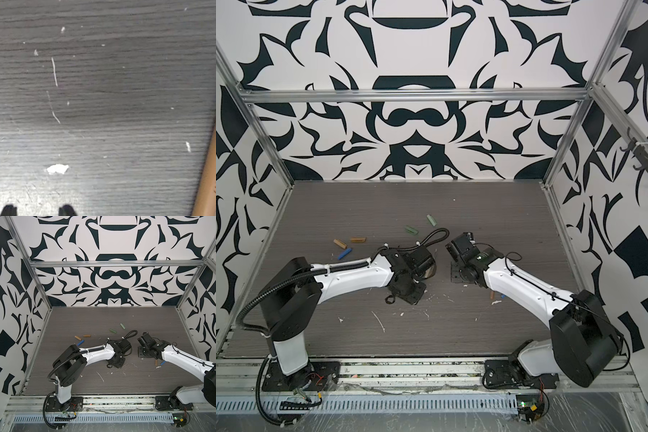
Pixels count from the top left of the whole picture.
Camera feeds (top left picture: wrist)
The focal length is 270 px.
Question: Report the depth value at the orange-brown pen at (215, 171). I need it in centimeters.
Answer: 18.3 cm

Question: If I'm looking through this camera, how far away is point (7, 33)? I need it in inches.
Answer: 6.0 in

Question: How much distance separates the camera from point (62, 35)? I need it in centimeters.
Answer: 15.9 cm

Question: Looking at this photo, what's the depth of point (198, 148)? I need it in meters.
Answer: 0.190 m

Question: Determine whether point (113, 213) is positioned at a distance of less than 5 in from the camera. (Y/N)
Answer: N

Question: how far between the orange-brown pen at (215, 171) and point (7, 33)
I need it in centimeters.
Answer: 14.6 cm

